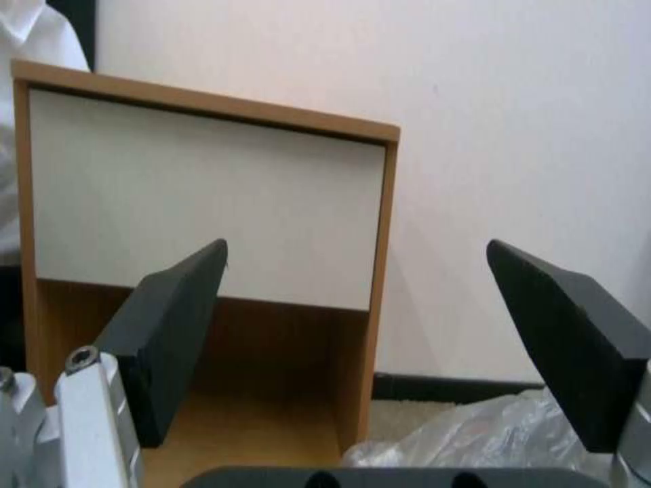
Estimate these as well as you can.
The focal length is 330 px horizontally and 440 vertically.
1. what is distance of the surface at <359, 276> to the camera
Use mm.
~389 mm
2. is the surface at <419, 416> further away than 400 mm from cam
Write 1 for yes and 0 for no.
1
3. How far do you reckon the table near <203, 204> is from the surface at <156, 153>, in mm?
~60 mm
